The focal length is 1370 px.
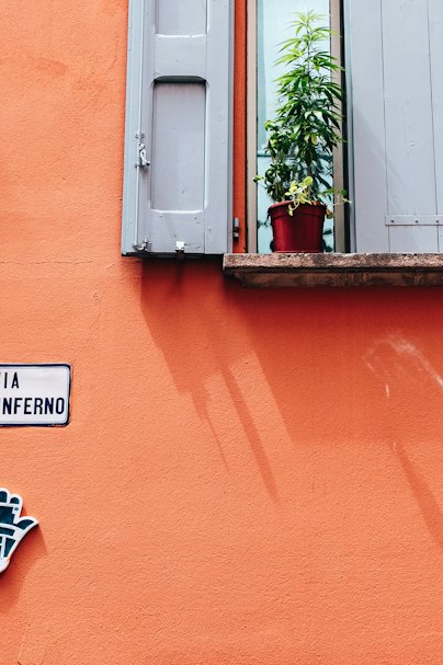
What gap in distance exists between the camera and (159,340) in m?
4.79

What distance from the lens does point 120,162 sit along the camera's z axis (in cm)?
498

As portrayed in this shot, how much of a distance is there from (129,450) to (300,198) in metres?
1.07

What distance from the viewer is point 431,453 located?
467cm

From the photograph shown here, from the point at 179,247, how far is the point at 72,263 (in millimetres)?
393

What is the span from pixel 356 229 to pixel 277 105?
24.1 inches

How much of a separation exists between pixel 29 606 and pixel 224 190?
1.60m

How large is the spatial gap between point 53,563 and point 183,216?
1290 millimetres

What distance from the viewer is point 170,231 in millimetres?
4855

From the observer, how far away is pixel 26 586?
4.60m

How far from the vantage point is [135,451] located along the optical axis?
4688 mm

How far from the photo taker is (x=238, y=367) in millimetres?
4763

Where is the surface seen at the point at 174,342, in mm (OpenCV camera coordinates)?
(-164, 33, 4787)

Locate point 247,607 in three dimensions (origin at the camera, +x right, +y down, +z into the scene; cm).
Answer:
(8, 90, 455)

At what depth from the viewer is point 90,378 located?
4.76 m

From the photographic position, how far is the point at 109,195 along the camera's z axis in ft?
16.2

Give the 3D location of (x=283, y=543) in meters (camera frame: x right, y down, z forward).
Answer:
(0.20, 0.70, 4.60)

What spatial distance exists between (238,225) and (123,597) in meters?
1.38
